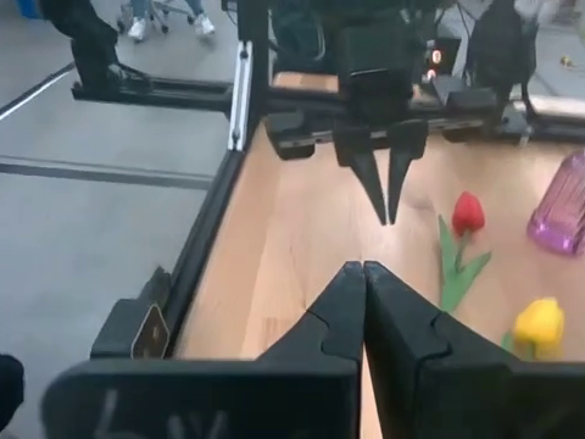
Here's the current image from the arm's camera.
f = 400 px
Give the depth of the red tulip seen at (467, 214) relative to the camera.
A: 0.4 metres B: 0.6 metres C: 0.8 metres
A
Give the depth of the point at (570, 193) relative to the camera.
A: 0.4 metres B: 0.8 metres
A
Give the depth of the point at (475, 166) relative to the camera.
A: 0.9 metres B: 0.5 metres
B
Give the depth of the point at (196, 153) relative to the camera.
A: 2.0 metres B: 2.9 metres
A
